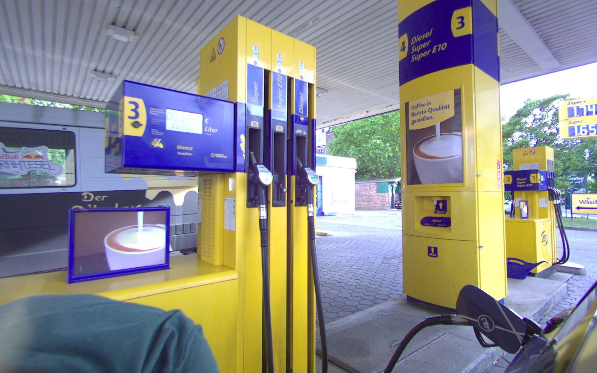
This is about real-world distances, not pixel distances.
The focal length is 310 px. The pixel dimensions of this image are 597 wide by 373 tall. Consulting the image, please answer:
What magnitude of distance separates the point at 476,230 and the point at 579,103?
30.2ft

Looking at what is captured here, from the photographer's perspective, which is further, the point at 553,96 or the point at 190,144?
the point at 553,96

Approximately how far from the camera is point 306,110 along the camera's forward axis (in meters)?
2.02

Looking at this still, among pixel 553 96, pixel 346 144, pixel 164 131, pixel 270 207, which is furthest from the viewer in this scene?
pixel 346 144

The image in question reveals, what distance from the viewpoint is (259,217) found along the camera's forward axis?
19.8m

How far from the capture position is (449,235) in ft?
39.9

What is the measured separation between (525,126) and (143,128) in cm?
2887

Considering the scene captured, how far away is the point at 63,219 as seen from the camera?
4.26 metres

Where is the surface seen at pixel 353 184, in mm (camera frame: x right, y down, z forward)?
(4867, 95, 25603)

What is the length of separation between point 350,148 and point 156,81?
36.4 metres

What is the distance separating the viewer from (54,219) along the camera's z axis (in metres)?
4.20

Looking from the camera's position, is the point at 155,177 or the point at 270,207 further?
the point at 270,207

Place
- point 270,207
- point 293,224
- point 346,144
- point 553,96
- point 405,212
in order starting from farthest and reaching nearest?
1. point 346,144
2. point 553,96
3. point 270,207
4. point 293,224
5. point 405,212

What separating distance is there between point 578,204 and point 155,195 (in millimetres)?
23546

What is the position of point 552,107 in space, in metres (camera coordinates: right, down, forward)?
(18.52, -5.25, 22.15)

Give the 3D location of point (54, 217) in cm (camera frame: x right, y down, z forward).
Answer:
(-325, 45, 418)

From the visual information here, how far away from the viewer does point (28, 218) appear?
4017mm

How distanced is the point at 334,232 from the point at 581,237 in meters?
10.2

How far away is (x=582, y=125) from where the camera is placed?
1626 cm

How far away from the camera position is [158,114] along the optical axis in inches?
47.4

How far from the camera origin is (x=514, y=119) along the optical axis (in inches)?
898

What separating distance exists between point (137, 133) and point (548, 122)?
105 ft

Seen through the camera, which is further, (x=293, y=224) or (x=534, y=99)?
(x=534, y=99)
